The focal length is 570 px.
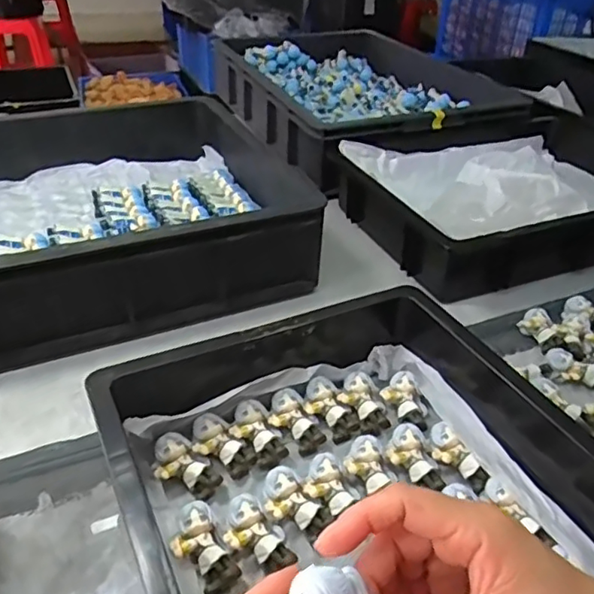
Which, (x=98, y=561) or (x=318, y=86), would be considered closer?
(x=98, y=561)

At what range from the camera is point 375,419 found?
505 millimetres

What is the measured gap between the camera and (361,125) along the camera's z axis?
2.705ft

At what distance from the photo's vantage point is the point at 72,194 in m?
0.76

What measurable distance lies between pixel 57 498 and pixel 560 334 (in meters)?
0.49

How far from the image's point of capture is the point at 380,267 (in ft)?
2.33

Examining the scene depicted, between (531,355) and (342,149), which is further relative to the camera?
(342,149)

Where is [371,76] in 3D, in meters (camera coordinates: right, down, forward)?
(0.149, -0.439, 1.130)

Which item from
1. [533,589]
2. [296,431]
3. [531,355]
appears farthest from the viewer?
[531,355]

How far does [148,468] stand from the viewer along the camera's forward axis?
44.2cm

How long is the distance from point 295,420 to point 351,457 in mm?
61

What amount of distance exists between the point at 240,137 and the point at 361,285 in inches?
9.91

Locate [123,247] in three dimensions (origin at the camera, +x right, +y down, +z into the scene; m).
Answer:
(-0.166, -0.047, 0.543)

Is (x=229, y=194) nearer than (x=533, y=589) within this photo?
No

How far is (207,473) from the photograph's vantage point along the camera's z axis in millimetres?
443

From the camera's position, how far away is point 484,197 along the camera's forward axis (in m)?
0.65

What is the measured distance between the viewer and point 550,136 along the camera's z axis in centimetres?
87.0

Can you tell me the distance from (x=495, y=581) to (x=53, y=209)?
0.68m

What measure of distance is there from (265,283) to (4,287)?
10.46 inches

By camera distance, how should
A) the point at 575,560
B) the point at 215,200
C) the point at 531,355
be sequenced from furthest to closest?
the point at 215,200 → the point at 531,355 → the point at 575,560

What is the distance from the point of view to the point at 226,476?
0.46m

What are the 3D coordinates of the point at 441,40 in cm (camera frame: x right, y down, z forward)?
(56.0, -99.1, 219.9)

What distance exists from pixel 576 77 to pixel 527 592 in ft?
3.35
